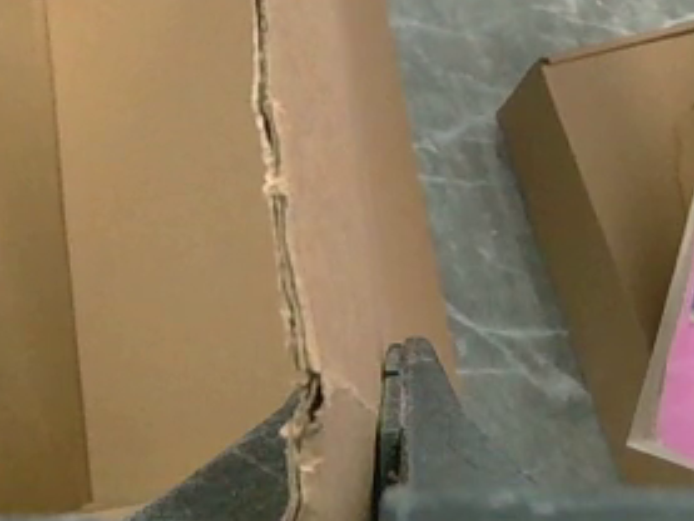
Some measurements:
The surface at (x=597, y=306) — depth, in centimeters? 45.7 centimeters.
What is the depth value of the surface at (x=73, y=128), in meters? 0.448 meters.
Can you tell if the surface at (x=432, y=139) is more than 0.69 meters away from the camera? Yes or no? No.
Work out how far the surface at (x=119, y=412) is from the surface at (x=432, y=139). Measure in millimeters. 208 millimeters.
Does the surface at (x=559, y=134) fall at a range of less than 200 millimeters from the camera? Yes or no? No.
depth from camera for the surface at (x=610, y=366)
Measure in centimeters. 46.0 centimeters.
